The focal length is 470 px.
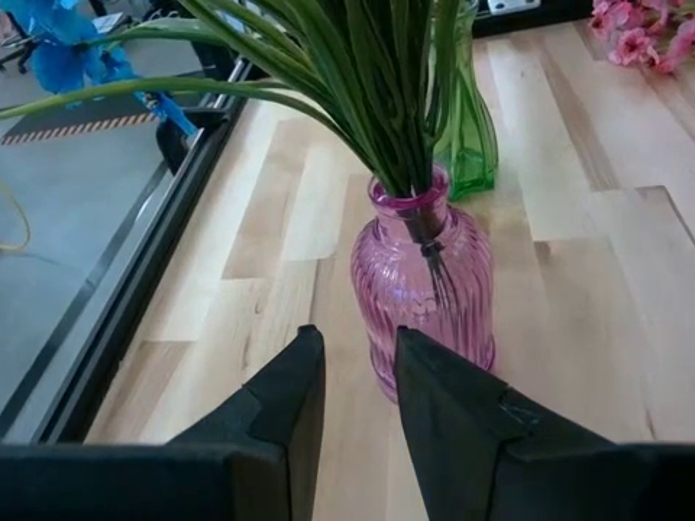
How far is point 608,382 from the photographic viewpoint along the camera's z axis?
0.237 metres

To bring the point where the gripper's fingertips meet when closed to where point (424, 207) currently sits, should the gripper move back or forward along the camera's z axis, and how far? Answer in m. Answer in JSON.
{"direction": "forward", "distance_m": 0.068}

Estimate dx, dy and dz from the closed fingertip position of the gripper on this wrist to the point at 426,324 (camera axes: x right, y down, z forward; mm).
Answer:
(30, 7, 89)

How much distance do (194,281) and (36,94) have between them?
3666 millimetres

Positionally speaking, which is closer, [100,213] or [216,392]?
[216,392]

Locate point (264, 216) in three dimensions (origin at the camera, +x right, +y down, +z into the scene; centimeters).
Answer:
(-7.0, -3.7, 38.6)

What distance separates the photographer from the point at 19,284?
183.8 cm

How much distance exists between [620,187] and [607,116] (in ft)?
0.292

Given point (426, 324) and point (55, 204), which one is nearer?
point (426, 324)

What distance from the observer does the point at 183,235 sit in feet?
1.285

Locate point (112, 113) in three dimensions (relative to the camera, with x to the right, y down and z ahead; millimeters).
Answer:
(-1465, -915, 2821)

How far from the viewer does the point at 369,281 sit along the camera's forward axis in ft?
0.663

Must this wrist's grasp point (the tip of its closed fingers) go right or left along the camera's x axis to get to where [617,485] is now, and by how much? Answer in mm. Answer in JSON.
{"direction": "right", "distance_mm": 19}

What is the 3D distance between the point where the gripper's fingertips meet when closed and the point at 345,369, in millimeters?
167

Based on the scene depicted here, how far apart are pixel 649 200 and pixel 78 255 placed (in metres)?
2.055

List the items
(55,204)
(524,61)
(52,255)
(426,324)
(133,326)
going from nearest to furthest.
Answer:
(426,324) → (133,326) → (524,61) → (52,255) → (55,204)

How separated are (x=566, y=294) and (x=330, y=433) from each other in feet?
0.512

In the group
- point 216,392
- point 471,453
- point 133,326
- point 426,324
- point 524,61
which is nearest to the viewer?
point 471,453

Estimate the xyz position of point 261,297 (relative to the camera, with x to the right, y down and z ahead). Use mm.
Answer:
(-60, 26, 324)

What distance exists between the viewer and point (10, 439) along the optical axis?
1.330 metres

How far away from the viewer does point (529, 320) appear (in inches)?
10.64

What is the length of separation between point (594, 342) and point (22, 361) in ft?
5.989

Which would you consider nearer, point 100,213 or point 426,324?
point 426,324

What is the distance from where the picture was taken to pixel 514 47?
495 millimetres

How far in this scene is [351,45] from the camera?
0.469 ft

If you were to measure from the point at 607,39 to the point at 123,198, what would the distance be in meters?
2.111

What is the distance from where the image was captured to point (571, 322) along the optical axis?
0.264 metres
